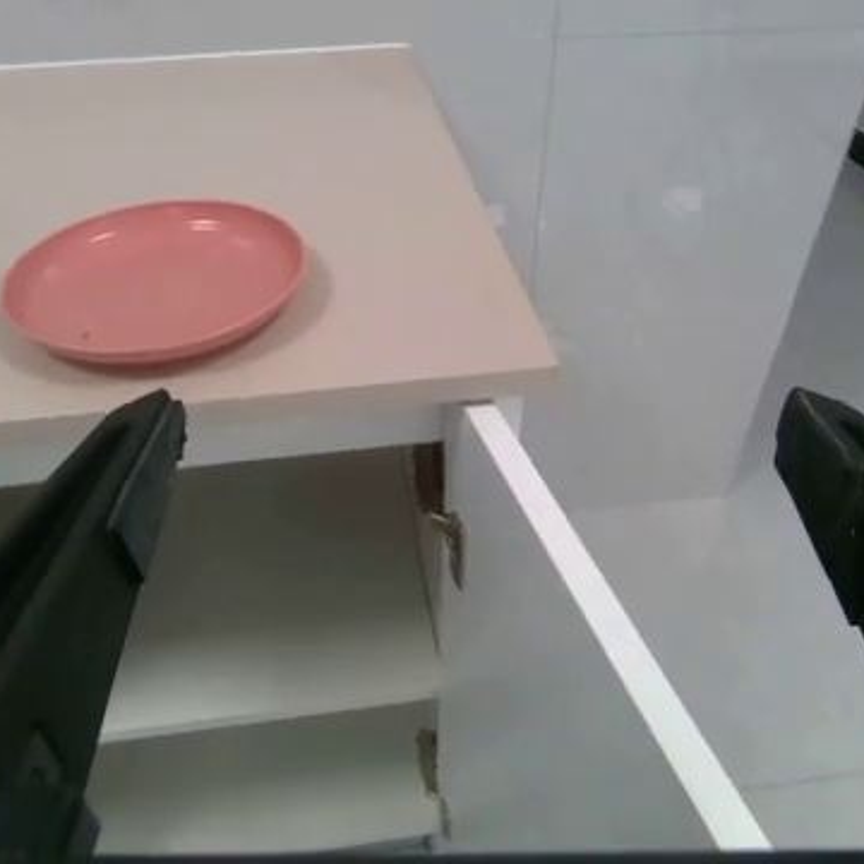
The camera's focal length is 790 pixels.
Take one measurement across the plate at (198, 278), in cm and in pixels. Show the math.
True size ~ 16.7 cm
Edges: (1, 303), (306, 265)
Apparent size = sqrt((306 - 1)**2 + (303 - 265)**2) = 307 px
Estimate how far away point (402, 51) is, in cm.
80.3
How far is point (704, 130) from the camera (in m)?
0.98
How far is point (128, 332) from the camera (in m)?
0.44
